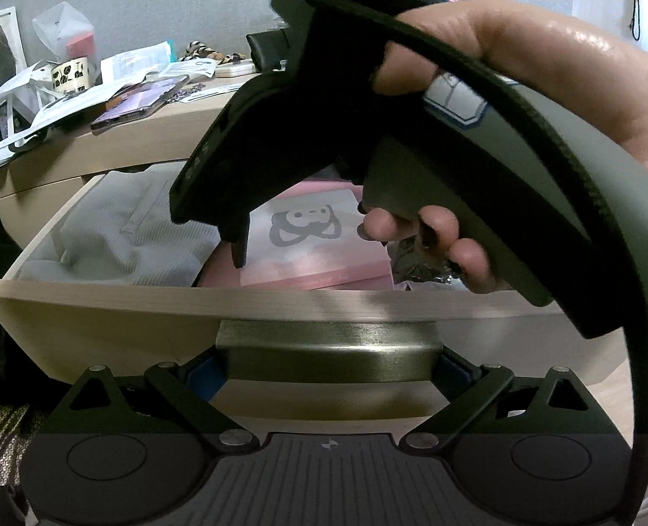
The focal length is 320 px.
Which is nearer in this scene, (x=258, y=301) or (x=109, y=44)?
(x=258, y=301)

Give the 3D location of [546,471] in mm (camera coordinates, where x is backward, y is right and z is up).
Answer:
(-39, 42, -39)

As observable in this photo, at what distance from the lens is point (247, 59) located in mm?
462

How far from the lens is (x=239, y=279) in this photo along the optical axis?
0.191m

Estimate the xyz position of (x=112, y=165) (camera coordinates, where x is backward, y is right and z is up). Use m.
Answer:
(-0.259, -0.215, 0.100)

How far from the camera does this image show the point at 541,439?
1.91 inches

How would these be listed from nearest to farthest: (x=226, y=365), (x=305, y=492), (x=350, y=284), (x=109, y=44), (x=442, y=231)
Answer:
(x=305, y=492) < (x=442, y=231) < (x=226, y=365) < (x=350, y=284) < (x=109, y=44)

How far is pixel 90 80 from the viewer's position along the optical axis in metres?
0.407

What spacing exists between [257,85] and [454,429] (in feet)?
0.386

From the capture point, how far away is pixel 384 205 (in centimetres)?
11.9

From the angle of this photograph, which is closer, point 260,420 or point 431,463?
point 431,463

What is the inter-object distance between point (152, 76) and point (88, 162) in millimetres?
203

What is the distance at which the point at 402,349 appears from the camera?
10.5 centimetres

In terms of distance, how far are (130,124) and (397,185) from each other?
0.261 meters

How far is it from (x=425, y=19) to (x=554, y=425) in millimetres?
106

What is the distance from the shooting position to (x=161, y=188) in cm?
23.3

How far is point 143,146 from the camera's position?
24.9 centimetres

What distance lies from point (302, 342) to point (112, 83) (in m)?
0.460

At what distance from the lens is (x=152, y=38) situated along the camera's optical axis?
1.480ft

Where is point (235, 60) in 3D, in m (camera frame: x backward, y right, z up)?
(-0.471, -0.160, 0.366)

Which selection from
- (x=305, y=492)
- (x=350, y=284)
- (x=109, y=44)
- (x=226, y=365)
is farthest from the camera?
(x=109, y=44)

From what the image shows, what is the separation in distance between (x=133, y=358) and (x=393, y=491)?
0.137 metres

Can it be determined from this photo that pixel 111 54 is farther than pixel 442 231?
Yes
